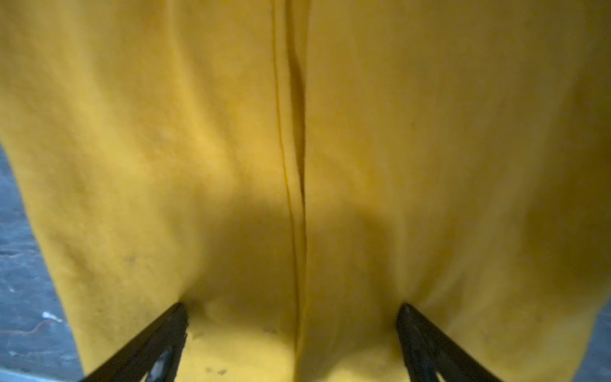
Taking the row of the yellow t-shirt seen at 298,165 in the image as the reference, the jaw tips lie below it.
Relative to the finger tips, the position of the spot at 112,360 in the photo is lower.
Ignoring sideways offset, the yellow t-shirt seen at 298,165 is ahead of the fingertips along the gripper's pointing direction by 0.012 m.
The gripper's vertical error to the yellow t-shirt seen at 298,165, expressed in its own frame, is 0.061 m up.
